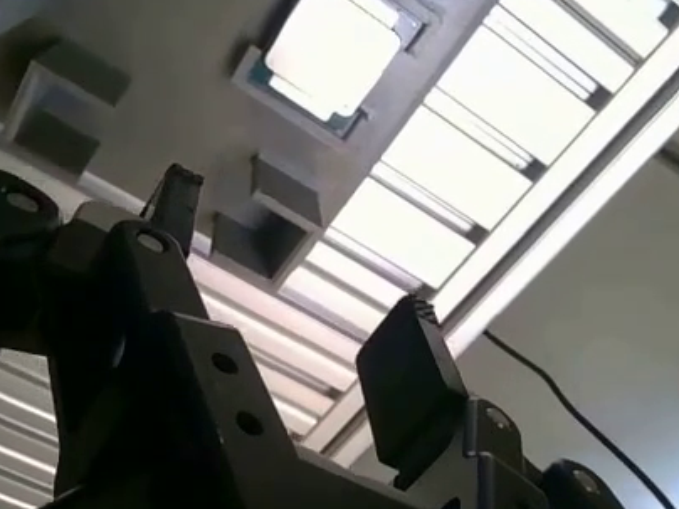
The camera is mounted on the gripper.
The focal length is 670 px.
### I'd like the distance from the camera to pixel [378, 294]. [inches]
Maybe 13.6 in.

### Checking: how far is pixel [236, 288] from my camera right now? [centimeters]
Estimated at 33.3 cm.

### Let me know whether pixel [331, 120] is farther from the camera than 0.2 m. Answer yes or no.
yes

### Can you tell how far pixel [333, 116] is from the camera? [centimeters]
Somewhere near 27.9 cm.

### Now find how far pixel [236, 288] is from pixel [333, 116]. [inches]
Around 4.1 in, point to point.

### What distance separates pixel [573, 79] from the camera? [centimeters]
Its depth is about 30.1 cm.

